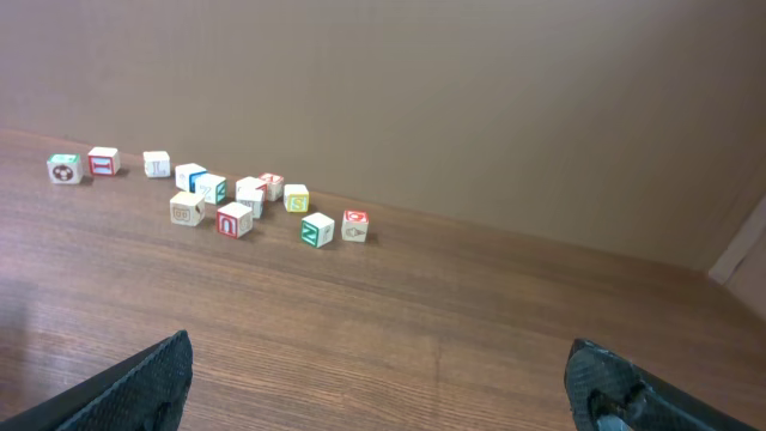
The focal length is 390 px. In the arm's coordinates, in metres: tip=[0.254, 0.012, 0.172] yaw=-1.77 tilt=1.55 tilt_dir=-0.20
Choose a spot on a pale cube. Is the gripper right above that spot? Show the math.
Pale cube: pixel (235, 223)
Going straight down, the gripper lands: below the picture
Gap right in the picture ≈ -0.141 m
Gap up in the picture ≈ 0.332 m
Picture right, in the arm's axes = (cos(yaw), sin(yaw)) = (cos(-1.77), sin(-1.77)) = (-0.198, -0.980)
Picture up, in the arm's axes = (-sin(yaw), cos(yaw)) = (0.980, -0.198)
Move = gap right × picture right + gap up × picture up = -0.141 × (-0.198, -0.980) + 0.332 × (0.980, -0.198) = (0.353, 0.072) m
Target = tip + move = (0.254, 0.012) + (0.353, 0.072) = (0.607, 0.084) m
Length of the move = √(0.353² + 0.072²) = 0.360 m
Lined up (within 0.02 m)? 0.360 ≥ 0.02, so no
